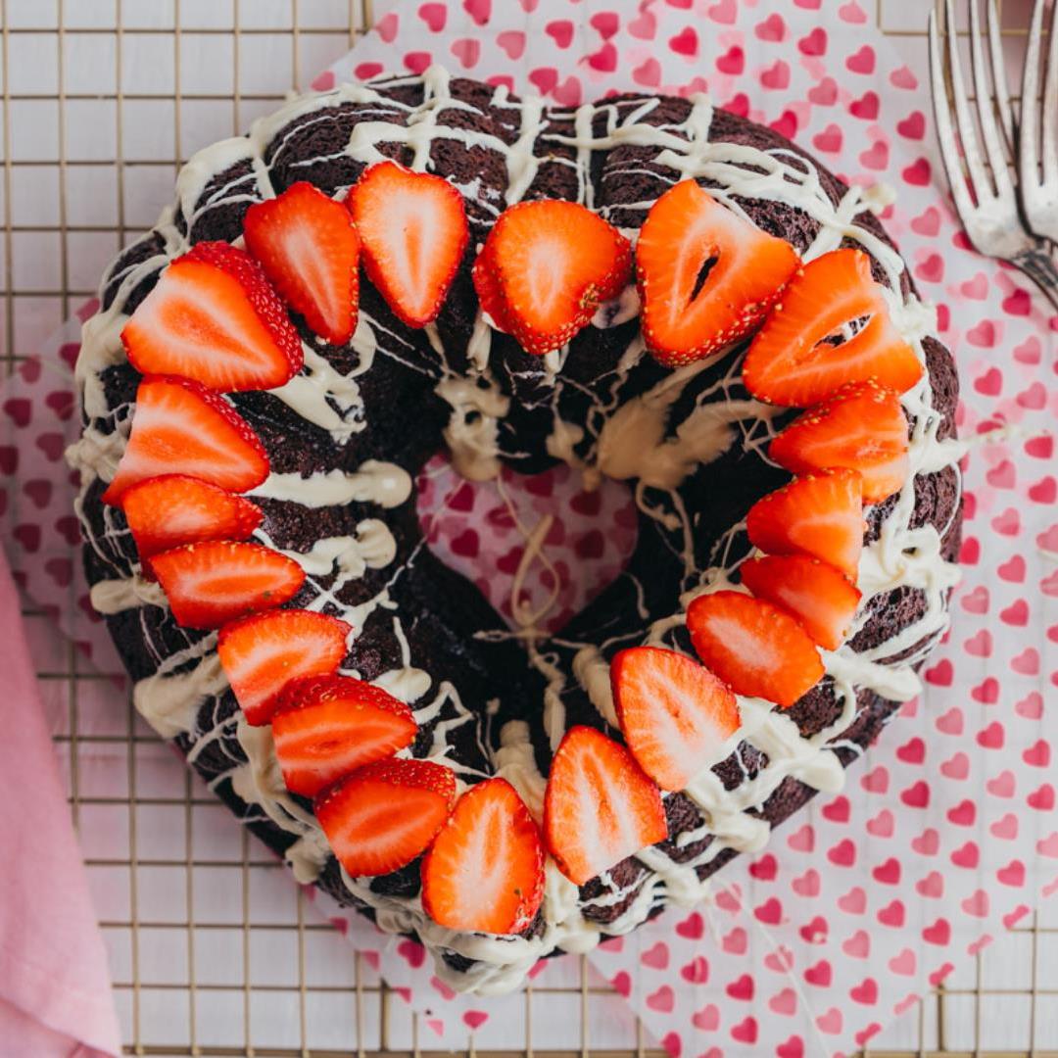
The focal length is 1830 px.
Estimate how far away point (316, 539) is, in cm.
51.4
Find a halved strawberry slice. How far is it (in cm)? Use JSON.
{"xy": [703, 275], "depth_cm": 48.1}
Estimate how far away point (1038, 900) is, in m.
0.567
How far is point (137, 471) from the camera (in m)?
0.477
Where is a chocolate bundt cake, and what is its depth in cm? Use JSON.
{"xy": [520, 430], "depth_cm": 54.1}
